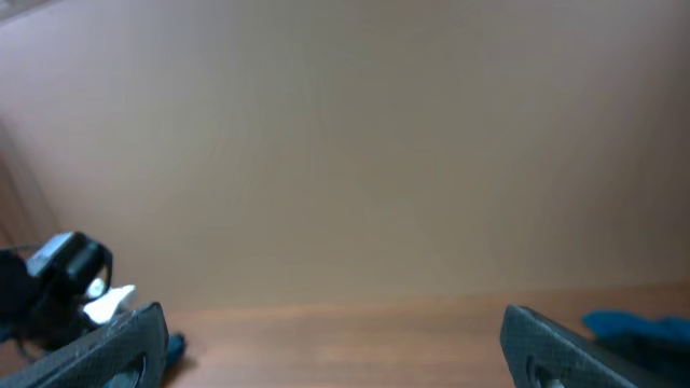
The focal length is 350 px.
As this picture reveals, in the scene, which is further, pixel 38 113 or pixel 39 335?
pixel 38 113

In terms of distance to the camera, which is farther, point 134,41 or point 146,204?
point 146,204

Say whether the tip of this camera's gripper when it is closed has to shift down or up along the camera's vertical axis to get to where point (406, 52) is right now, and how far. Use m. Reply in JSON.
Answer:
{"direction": "up", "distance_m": 0.274}

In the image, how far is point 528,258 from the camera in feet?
2.182

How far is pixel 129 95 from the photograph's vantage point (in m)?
0.748

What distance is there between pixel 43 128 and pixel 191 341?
2.037ft

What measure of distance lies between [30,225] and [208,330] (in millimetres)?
605

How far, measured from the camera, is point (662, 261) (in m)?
0.611

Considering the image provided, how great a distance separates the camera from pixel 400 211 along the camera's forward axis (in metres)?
0.693

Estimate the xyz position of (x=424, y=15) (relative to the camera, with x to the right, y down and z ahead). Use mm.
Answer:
(135, -290, 569)

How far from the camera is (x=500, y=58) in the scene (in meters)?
0.565

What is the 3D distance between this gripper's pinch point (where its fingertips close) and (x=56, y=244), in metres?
0.493

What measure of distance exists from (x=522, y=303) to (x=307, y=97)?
56.7 cm

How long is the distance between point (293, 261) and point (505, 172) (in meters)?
0.474

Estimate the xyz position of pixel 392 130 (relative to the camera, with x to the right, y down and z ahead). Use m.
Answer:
(0.094, -0.114, 0.644)

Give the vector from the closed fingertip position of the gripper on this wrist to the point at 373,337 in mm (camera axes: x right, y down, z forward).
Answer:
(62, 245, 579)

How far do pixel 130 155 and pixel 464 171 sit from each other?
0.728 m

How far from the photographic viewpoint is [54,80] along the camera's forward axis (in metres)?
0.781

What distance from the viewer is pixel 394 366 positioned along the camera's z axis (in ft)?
1.951

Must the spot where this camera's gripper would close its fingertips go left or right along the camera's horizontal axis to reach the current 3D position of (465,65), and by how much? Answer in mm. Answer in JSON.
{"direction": "right", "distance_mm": 206}

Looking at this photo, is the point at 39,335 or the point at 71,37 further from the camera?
the point at 71,37

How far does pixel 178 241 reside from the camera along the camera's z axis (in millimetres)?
853

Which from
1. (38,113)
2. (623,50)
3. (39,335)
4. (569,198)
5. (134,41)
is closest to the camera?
(39,335)

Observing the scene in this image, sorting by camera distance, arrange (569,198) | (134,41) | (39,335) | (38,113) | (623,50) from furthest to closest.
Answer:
(38,113), (134,41), (569,198), (623,50), (39,335)

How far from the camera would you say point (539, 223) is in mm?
638

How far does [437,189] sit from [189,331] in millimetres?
675

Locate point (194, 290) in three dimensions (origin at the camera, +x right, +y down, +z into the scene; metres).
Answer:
(-0.378, 0.251, 0.894)
